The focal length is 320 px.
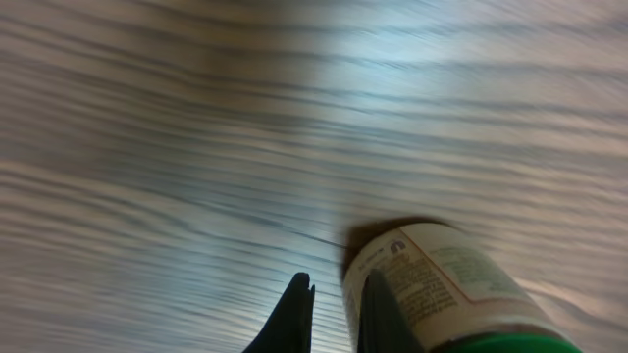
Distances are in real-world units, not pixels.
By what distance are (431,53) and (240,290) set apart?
0.128 m

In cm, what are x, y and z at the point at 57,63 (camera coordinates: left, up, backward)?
(9.0, 4.0, -11.0)

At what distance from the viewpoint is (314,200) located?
0.438ft

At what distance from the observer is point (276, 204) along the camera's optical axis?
133 millimetres

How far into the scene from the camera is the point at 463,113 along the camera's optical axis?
12.4 centimetres

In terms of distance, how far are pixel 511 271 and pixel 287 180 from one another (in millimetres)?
117

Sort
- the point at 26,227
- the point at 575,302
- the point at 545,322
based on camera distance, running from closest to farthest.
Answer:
the point at 545,322
the point at 26,227
the point at 575,302

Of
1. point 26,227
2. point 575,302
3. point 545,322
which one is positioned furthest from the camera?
point 575,302

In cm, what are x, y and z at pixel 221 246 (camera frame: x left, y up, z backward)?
(4.1, -3.0, -13.9)

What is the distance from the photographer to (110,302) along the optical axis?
146mm

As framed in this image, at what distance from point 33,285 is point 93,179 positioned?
6.2 centimetres

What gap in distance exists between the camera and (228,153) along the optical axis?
12.4cm

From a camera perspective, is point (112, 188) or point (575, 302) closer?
point (112, 188)

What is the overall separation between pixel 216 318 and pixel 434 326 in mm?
108

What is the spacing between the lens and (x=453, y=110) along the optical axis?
0.123m

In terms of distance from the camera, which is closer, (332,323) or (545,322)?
(545,322)

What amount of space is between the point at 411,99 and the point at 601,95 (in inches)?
3.00

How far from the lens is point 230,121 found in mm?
120

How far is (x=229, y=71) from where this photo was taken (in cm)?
11.4

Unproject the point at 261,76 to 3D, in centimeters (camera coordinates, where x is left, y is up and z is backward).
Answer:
(1.9, 3.6, -11.5)

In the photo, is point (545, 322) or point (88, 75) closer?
point (545, 322)

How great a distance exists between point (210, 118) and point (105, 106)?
0.038 metres

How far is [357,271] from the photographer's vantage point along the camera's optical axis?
5.09 inches
